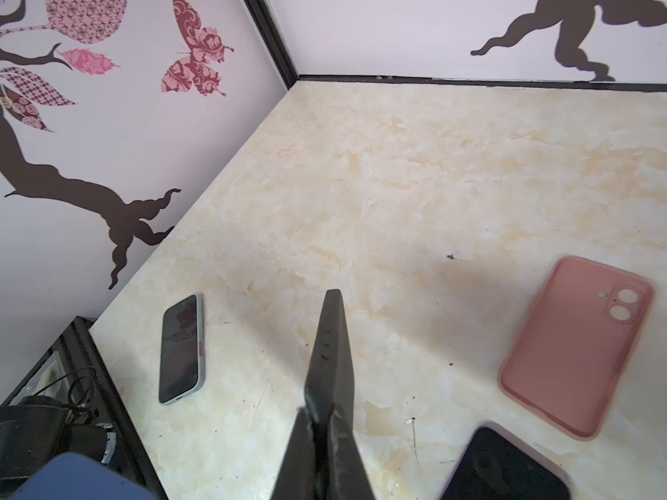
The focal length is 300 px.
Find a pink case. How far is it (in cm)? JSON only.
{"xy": [567, 360], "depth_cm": 26.7}
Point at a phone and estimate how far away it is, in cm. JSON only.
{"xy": [181, 365], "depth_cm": 43.6}
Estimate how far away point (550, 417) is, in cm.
25.3
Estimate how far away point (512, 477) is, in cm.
23.9
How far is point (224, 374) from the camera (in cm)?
40.8
